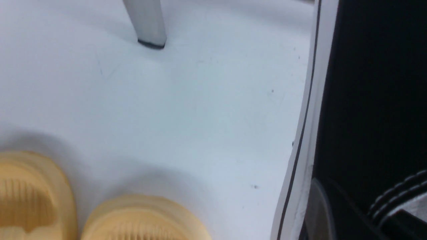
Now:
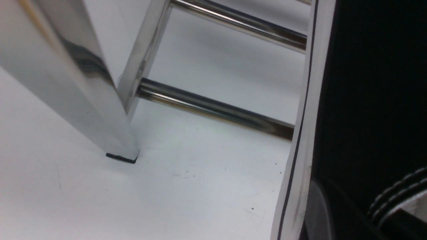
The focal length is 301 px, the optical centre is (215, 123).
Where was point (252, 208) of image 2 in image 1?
[272, 88]
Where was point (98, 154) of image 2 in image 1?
[131, 41]
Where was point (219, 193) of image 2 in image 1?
[240, 76]
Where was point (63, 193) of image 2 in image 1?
[103, 76]
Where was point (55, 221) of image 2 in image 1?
[99, 98]
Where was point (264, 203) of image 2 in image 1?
[283, 84]
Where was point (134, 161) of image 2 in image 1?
[162, 47]
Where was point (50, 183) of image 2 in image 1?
[91, 67]
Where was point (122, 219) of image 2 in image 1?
[156, 98]
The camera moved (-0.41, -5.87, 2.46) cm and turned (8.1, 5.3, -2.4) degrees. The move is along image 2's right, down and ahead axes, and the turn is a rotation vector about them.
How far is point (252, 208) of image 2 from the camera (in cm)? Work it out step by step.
In image 1: (272, 88)
Lens distortion: small
Corrected for the turn = (272, 88) rotated by (-8.1, -5.3, 2.4) degrees = (244, 133)
Shift in y = 133 - 208 = -75 px
Pixels from centre = 133 - 123 = 10 px
Depth = (focal length × move down - pixels from centre × move ahead) / shift = (301 × (-5.87) - 10 × 2.46) / (-75) = (-1766.87 - 24.6) / (-75) = -1791.47 / (-75) = 23.9 cm
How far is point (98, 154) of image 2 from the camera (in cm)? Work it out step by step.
In image 1: (131, 41)
Lens distortion: small
Corrected for the turn = (131, 41) rotated by (-8.1, -5.3, 2.4) degrees = (106, 80)
Shift in y = 80 - 154 = -74 px
Pixels from centre = 80 - 123 = -43 px
Depth = (focal length × move down - pixels from centre × move ahead) / shift = (301 × (-5.87) - (-43) × 2.46) / (-74) = (-1766.87 - (-105.78)) / (-74) = -1661.09 / (-74) = 22.4 cm
